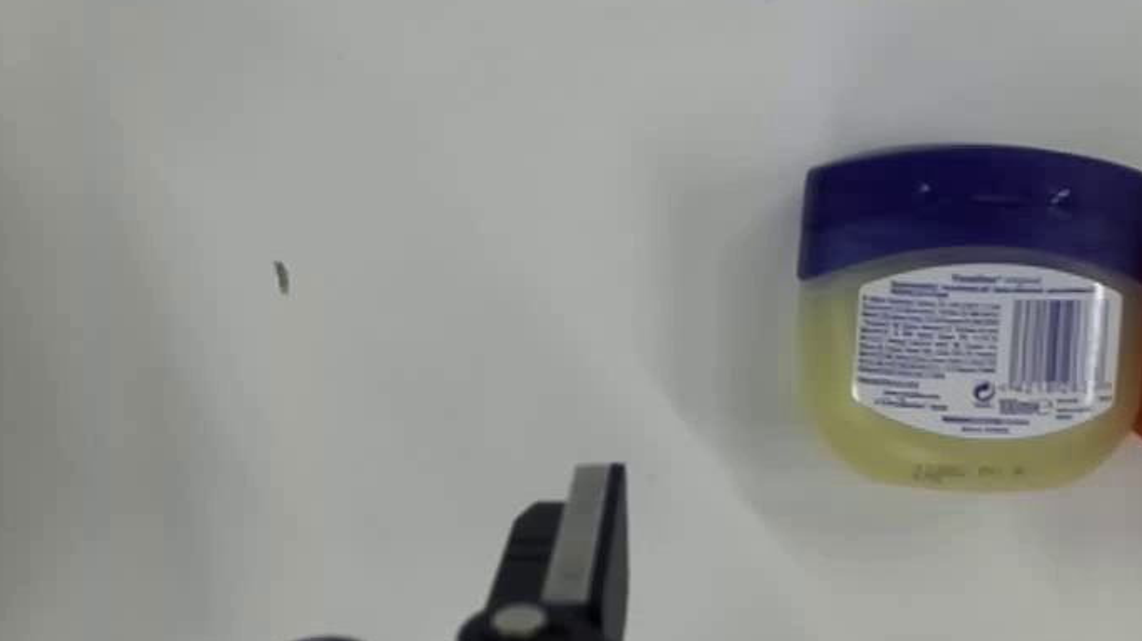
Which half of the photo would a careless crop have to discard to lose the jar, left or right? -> Right
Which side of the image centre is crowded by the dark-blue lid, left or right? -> Right
